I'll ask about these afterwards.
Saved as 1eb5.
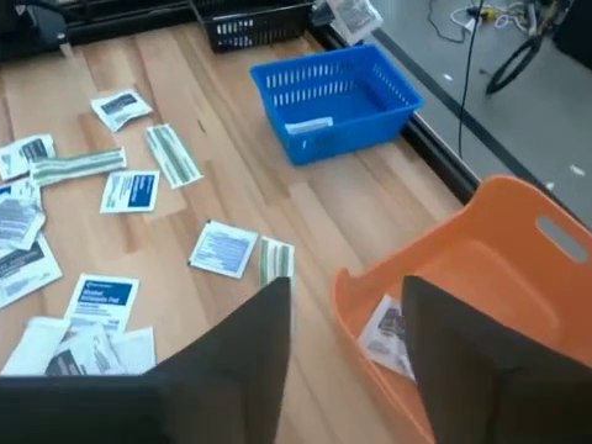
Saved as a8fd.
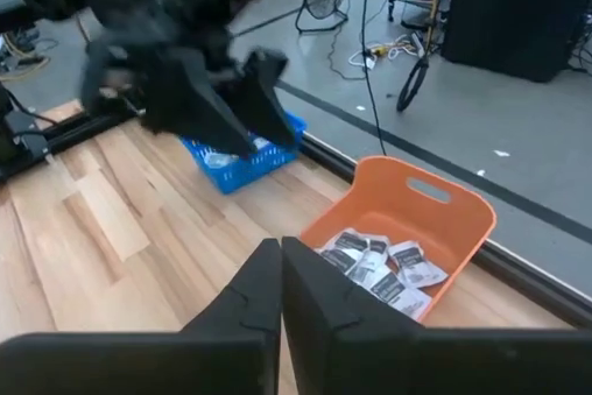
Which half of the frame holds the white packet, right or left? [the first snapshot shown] left
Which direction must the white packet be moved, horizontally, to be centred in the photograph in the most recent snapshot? left
